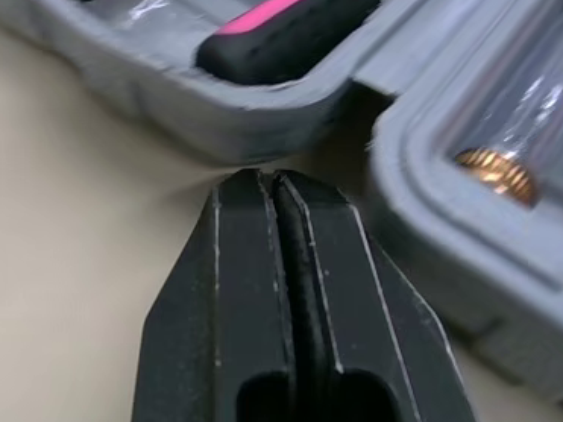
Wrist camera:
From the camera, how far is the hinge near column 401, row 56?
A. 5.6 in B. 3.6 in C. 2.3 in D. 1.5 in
B
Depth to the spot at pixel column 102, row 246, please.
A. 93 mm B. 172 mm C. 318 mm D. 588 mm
A
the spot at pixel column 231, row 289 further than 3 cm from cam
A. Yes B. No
A
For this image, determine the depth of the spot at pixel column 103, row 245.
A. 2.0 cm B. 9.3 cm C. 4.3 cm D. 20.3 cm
B
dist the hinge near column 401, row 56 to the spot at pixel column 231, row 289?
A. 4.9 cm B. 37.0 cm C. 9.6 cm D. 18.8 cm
A
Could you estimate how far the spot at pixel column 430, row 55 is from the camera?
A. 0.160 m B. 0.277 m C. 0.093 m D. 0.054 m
C
